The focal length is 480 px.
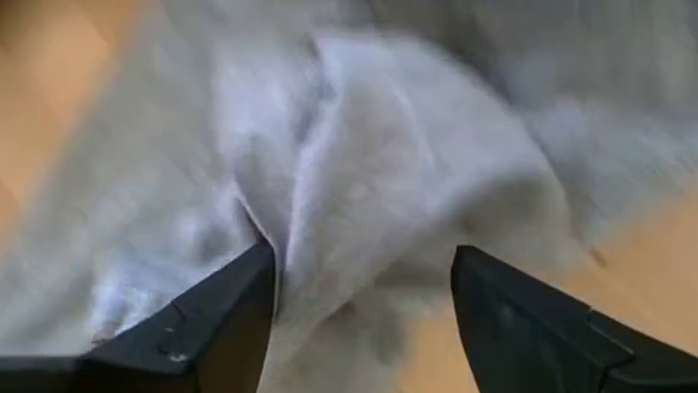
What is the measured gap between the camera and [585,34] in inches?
6.44

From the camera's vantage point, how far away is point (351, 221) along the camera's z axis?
12.3 cm

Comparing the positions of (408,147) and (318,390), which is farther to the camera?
(318,390)

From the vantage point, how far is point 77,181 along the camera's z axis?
0.22 m

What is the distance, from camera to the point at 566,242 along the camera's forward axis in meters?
0.17

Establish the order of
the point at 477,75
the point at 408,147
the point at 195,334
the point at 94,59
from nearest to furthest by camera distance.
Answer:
1. the point at 195,334
2. the point at 408,147
3. the point at 477,75
4. the point at 94,59

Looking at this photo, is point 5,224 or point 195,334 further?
point 5,224

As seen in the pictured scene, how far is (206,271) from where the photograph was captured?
0.635 ft

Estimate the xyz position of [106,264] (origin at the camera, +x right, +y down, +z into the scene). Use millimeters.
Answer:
(-114, 32, 214)

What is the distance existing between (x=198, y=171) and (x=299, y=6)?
0.08 meters

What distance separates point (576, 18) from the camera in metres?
0.16

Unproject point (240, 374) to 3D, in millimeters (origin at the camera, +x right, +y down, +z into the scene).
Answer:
(-18, 29, 77)

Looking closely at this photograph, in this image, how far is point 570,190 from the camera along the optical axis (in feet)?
0.54

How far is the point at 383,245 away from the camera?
0.12 meters

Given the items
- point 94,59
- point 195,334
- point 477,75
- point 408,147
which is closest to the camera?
point 195,334

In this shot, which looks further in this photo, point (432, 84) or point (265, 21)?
point (265, 21)

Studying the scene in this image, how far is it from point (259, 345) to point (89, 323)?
0.17 m

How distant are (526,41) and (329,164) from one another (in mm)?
91

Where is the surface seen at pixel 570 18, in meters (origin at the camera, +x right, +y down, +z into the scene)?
(0.073, -0.059, 0.163)

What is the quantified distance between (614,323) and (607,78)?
0.388 feet

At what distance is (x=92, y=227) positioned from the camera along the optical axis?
8.57 inches

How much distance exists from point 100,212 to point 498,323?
0.20 metres

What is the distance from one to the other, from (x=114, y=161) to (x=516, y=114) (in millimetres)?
175
